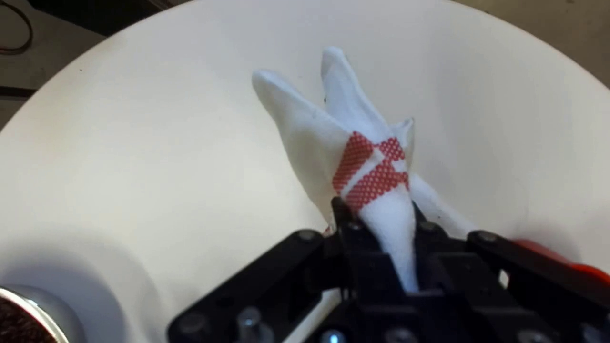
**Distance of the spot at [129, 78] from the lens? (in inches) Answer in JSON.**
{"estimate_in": 14.3}

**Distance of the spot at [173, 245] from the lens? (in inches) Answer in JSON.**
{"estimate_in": 15.4}

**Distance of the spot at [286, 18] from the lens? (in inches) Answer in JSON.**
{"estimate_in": 13.6}

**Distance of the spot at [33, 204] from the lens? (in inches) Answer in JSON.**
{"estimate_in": 15.4}

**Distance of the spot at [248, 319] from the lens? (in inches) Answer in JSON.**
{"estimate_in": 3.4}

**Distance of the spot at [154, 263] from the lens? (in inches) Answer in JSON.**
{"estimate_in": 15.6}

